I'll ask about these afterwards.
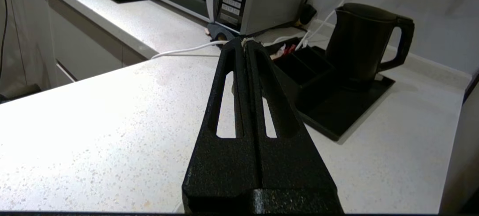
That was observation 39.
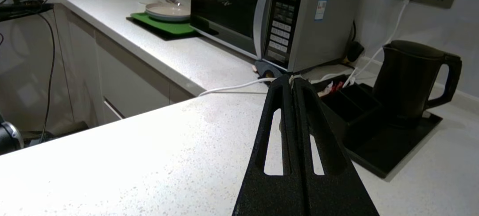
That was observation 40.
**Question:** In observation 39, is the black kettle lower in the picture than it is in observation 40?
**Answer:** no

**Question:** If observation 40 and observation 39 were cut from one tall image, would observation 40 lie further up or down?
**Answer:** up

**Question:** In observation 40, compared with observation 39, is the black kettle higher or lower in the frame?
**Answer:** lower

